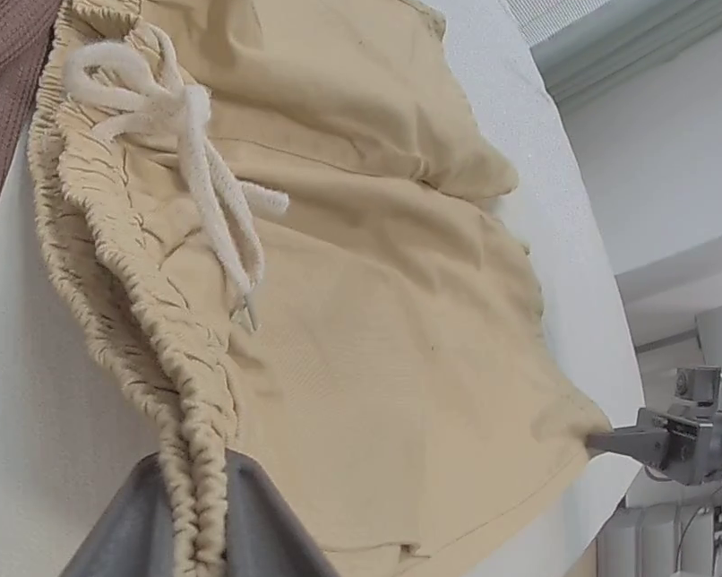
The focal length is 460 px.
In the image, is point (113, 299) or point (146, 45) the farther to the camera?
point (146, 45)

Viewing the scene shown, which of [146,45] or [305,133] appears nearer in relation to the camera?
[146,45]

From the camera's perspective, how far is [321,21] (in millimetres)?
257

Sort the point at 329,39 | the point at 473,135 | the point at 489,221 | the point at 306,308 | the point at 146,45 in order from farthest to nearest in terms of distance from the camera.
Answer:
the point at 489,221, the point at 473,135, the point at 329,39, the point at 306,308, the point at 146,45

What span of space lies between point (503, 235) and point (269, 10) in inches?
11.53

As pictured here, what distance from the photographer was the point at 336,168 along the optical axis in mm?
223

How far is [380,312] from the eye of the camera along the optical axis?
24.5 centimetres

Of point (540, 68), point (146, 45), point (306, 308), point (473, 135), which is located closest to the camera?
point (146, 45)

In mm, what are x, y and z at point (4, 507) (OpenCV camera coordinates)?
(-91, 66, 98)

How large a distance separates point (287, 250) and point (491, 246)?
9.86 inches

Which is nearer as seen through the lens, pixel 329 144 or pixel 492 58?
pixel 329 144

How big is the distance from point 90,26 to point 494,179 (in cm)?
33.4

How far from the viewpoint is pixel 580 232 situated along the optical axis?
91.8 cm

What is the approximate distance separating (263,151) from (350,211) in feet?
0.183

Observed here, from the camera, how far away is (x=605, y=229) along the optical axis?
1.999m

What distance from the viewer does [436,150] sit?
29.5 centimetres

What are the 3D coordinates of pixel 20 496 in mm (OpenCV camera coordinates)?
(-89, 64, 103)

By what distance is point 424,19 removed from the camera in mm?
467

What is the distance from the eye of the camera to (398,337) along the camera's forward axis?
253mm

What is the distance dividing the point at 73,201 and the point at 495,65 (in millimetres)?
834

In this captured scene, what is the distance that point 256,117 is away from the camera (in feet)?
0.624

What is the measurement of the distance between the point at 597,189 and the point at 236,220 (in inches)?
85.37

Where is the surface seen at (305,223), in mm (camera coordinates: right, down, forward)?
(-24, -29, 206)
